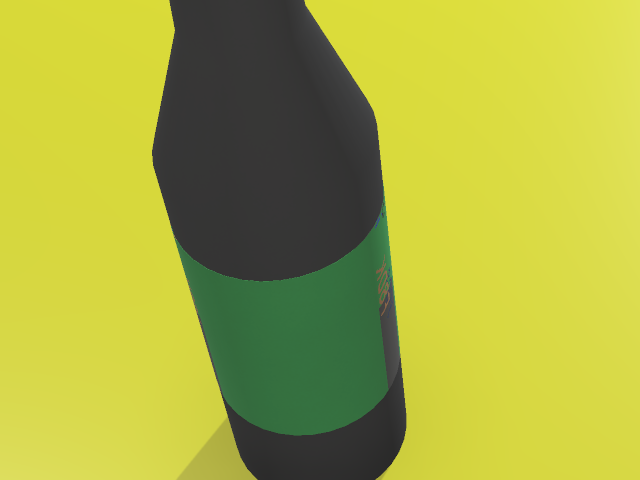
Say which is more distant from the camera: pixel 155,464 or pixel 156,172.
pixel 155,464
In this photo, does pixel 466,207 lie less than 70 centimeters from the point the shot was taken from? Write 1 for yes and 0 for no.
1
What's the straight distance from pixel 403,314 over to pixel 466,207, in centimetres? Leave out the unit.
5.8
